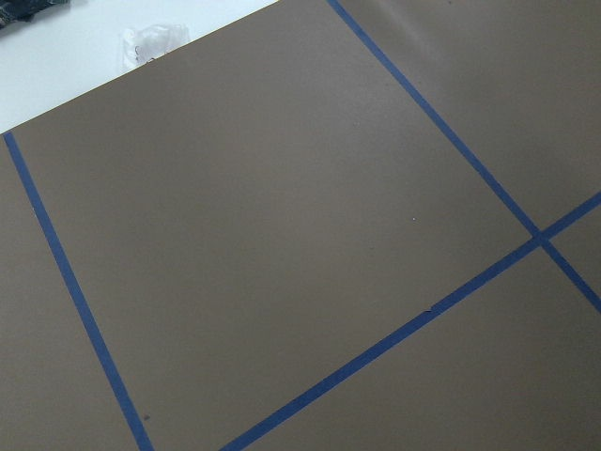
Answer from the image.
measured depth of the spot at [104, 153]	465 mm
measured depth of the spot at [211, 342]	395 mm
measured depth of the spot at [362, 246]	425 mm
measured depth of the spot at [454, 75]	493 mm
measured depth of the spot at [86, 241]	430 mm
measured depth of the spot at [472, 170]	451 mm
